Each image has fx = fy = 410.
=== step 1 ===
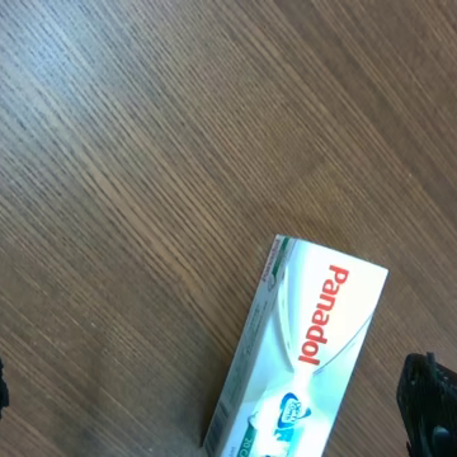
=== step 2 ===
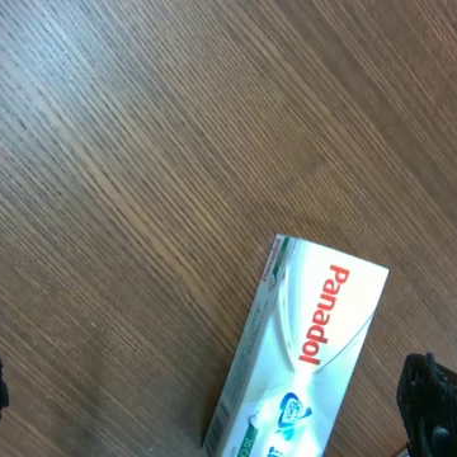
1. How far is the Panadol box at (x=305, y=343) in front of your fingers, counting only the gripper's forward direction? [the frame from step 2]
3 inches
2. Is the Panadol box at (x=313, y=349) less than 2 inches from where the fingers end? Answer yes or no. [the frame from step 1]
No
